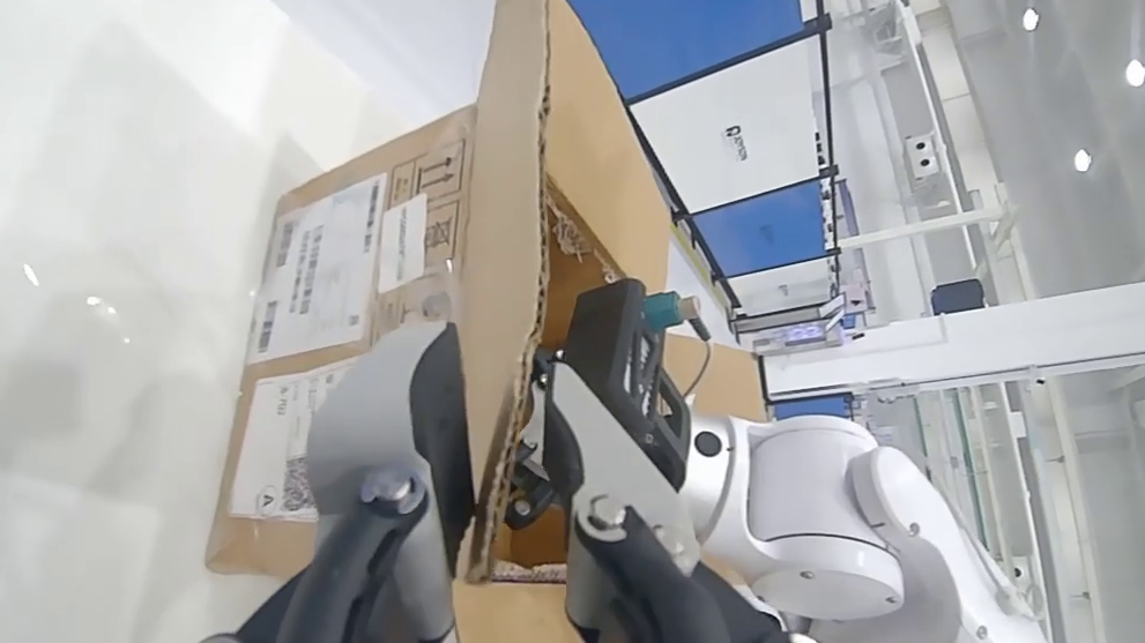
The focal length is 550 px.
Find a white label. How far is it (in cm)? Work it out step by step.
Pixel: (268, 486)
Opposite edges: (270, 517), (303, 373)
Span in the image = √((303 - 270)² + (517 - 373)²) = 148 px
Real span ≈ 7.5 cm
Distance = focal length · real span / span in the image = 550 · 7.5 / 148 = 27.9 cm
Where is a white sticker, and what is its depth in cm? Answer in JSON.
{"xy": [314, 291], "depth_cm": 30.4}
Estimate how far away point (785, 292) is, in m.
5.69
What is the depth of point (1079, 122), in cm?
520.6
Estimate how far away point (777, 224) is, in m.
4.41
